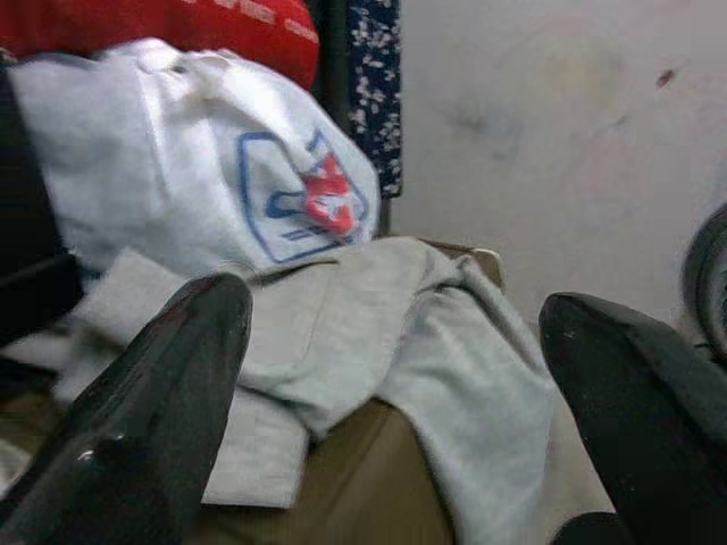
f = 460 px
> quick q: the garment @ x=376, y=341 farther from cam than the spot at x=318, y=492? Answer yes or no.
Yes
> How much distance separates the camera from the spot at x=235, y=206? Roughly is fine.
I'd say 30 cm.
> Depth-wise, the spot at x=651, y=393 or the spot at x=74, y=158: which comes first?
Looks like the spot at x=651, y=393.
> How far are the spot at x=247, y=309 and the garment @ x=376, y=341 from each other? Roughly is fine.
Looks like 17 cm.
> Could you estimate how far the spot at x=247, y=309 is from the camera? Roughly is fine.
Close to 10 cm.
